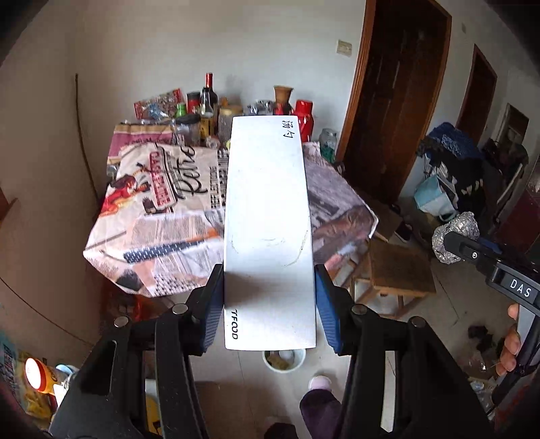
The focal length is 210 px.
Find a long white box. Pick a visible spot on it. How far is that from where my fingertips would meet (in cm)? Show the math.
Where the fingertips would meet: pixel (269, 271), depth ≈ 13.1 cm
Long white box: pixel (268, 216), depth ≈ 11.8 cm
Ahead = object depth - fingertip depth = 11.8 - 13.1 = -1.3 cm
Right of the fingertips ≈ -0.1 cm
Down from the fingertips ≈ -3.5 cm
Distance = √(ahead² + right² + down²) = √((-1.3)² + (-0.1)² + (-3.5)²) = 3.7 cm
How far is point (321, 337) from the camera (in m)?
0.91
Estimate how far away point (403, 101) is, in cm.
128.0
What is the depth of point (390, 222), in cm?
92.7
